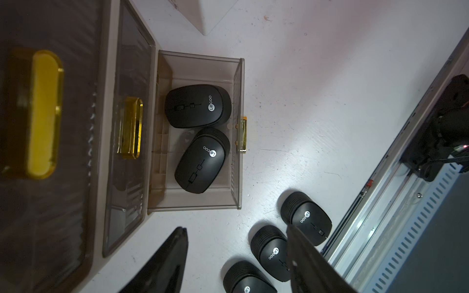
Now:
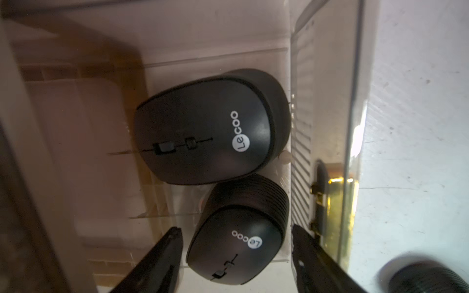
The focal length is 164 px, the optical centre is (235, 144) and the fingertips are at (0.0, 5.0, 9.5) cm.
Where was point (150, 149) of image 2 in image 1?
[172, 108]
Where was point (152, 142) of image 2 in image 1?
[174, 105]
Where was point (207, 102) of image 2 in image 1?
[200, 91]
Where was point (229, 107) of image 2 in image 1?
[208, 94]
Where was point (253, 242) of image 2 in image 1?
[211, 153]
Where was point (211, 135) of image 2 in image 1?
[200, 102]
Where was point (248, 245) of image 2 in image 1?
[209, 154]
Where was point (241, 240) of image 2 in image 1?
[206, 151]
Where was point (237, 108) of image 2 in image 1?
[211, 94]
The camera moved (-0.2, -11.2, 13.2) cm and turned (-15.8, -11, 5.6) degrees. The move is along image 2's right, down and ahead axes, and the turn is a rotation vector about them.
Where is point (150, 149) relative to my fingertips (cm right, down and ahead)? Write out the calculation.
Match in image 1: (172, 108)
Lens distortion: small
Without the rotation = (172, 108) rotated by (15.8, 11, -5.6) degrees = (196, 65)
Shift in y = 65 - 149 = -84 px
Pixels from centre = 65 - 144 = -79 px
Depth = (focal length · move down - pixels from centre · move ahead) / shift = (164 · (-11.2) - (-79) · 13.2) / (-84) = (-1836.8 - (-1042.8)) / (-84) = -794 / (-84) = 9.5 cm
Right of the camera = (x - centre x) · depth / focal length = (150 - 235) · 9.5 / 164 = -4.9 cm
Down from the camera = (y - centre y) · depth / focal length = (149 - 144) · 9.5 / 164 = 0.3 cm
Offset = (right, down, depth) - fingertips = (-4.9, 0.3, 9.5) - (0.0, 5.0, 9.5) = (-4.9, -4.7, 0.0) cm
Between the fingers? no
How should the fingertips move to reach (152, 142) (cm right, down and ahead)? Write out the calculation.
Match in image 1: (174, 105)
Lens distortion: small, but non-square pixels can throw off triangulation
Estimated depth ≈ 9.8 cm
Right of the camera = (x - centre x) · depth / focal length = (152 - 235) · 9.8 / 164 = -5.0 cm
Down from the camera = (y - centre y) · depth / focal length = (142 - 144) · 9.8 / 164 = -0.1 cm
Offset = (right, down, depth) - fingertips = (-5.0, -0.1, 9.8) - (0.0, 5.0, 9.5) = (-5.0, -5.1, 0.3) cm
Between the fingers? no
